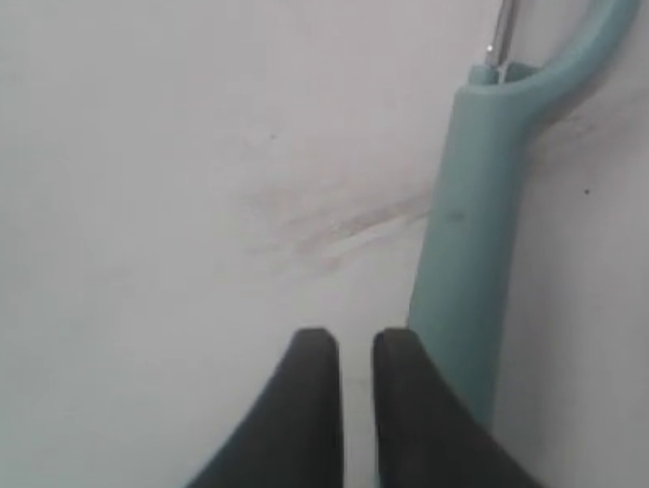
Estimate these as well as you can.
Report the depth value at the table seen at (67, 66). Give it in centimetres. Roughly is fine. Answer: It's about 18 cm away.
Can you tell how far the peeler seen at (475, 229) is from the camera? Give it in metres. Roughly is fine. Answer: Estimated at 0.17 m.
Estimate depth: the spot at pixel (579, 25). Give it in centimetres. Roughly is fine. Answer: The camera is 18 cm from the spot at pixel (579, 25).
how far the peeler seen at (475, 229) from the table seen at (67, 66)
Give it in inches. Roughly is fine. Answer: They're about 4 in apart.
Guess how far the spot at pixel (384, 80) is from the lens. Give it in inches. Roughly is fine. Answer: Estimated at 7 in.
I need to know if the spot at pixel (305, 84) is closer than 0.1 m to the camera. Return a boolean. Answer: False
